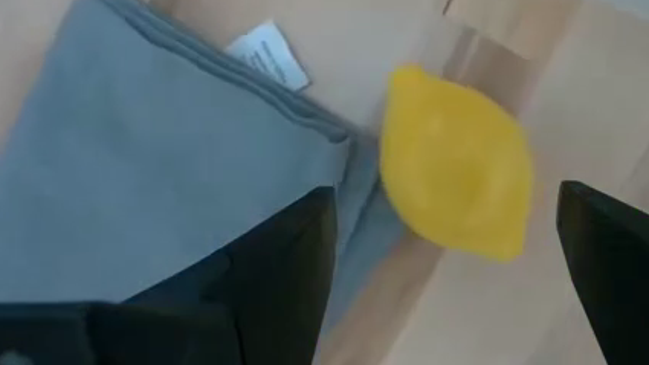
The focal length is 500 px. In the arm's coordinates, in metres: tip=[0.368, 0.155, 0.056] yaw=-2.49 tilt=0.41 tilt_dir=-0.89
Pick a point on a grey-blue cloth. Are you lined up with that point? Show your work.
Grey-blue cloth: at (165, 147)
Going straight down, the gripper lands at: (438, 196)
Offset right in the image ≈ -0.087 m
Offset up in the image ≈ 0.013 m
Image right, in the arm's axes = (cos(yaw), sin(yaw)) = (cos(-2.49), sin(-2.49)) = (-0.795, -0.606)
Image up, in the arm's axes = (-sin(yaw), cos(yaw)) = (0.606, -0.795)
Move = offset right × image right + offset up × image up = -0.087 × (-0.795, -0.606) + 0.013 × (0.606, -0.795) = (0.077, 0.042) m
Target = tip + move = (0.368, 0.155) + (0.077, 0.042) = (0.445, 0.197) m
Length of the move = √(0.077² + 0.042²) = 0.088 m
Lined up (within 0.02 m)? 0.088 ≥ 0.02, so no
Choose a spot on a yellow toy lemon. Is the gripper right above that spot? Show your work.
Yellow toy lemon: at (457, 162)
Going straight down, the gripper lands at: (438, 196)
Offset right in the image ≈ 0.005 m
Offset up in the image ≈ 0.009 m
Image right, in the arm's axes = (cos(yaw), sin(yaw)) = (cos(-2.49), sin(-2.49)) = (-0.795, -0.606)
Image up, in the arm's axes = (-sin(yaw), cos(yaw)) = (0.606, -0.795)
Move = offset right × image right + offset up × image up = 0.005 × (-0.795, -0.606) + 0.009 × (0.606, -0.795) = (0.001, -0.010) m
Target = tip + move = (0.368, 0.155) + (0.001, -0.010) = (0.369, 0.145) m
Length of the move = √(0.001² + (-0.010)²) = 0.010 m
Lined up (within 0.02 m)? 0.010 < 0.02, so yes
